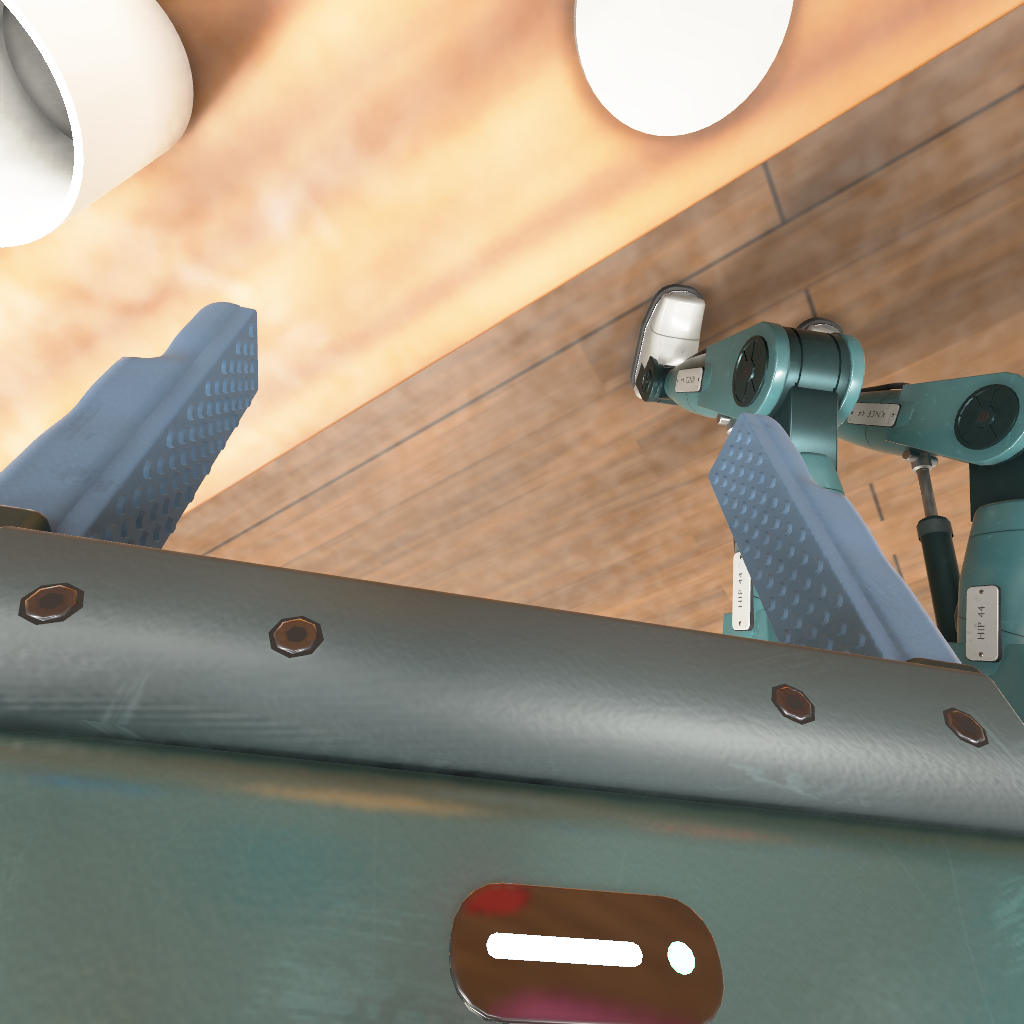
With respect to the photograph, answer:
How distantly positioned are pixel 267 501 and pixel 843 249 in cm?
116.0

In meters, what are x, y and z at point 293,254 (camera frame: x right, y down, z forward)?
(-0.089, -0.105, 0.262)

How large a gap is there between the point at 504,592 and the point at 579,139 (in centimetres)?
132.6

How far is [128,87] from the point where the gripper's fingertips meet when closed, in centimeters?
14.2

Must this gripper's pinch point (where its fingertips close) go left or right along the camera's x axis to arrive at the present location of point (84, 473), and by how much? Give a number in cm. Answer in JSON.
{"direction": "left", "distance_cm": 5.5}

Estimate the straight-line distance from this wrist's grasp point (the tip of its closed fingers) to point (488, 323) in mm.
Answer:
143

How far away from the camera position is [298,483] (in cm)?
131.0

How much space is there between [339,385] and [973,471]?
2.465ft

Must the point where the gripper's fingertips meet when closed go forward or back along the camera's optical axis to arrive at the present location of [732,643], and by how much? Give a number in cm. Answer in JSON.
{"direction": "back", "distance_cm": 7.9}

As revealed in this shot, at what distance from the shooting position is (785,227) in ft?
3.318

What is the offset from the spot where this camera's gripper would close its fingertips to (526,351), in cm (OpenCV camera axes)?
(2.8, -25.8, 98.6)

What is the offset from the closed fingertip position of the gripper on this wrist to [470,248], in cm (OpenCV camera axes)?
(-1.5, -8.1, 11.1)

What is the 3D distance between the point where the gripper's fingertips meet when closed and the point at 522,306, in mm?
141

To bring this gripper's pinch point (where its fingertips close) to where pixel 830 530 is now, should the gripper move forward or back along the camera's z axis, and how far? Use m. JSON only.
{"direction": "back", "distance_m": 0.032}

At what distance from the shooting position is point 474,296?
0.898ft

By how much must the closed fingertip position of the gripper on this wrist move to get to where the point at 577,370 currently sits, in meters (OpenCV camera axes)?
(0.120, -0.230, 1.011)

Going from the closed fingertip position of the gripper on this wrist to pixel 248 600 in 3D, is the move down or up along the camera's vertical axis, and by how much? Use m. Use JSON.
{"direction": "down", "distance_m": 0.035}

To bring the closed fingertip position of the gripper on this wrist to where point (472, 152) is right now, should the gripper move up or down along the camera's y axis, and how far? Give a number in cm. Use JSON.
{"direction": "up", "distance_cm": 10.8}

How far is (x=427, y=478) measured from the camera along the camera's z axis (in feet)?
4.290

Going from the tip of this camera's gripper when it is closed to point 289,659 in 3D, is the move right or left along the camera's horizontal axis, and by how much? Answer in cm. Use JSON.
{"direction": "left", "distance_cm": 1.8}
